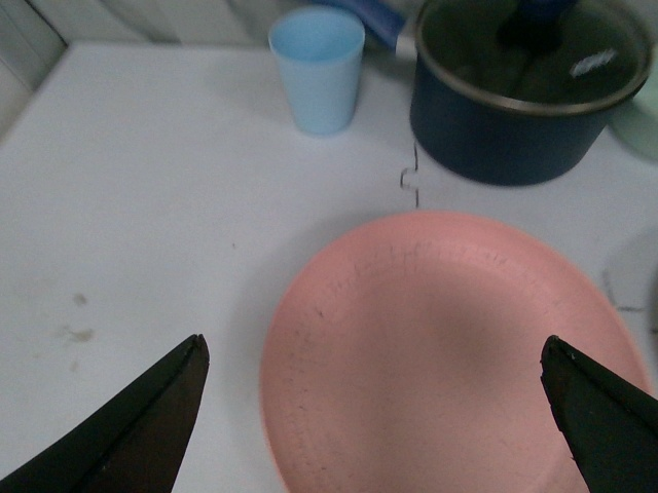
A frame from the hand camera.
### State whether the pink plate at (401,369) appears left or right of the gripper. Reply in plain English.
From the hand's current position, the pink plate is to the right.

### How much reach is still needed along the approach axis to get level with the pink plate in mm? Reply in plain English.
Projected onto the approach axis, the distance from the fingertips to the pink plate comes to 117 mm.

### In the gripper's frame, where vertically is the pink plate compared with the gripper's line of pointing in mm? Reply in plain English.
In the wrist view, the vertical jog that puts the tool tip in line with the pink plate is 131 mm down.

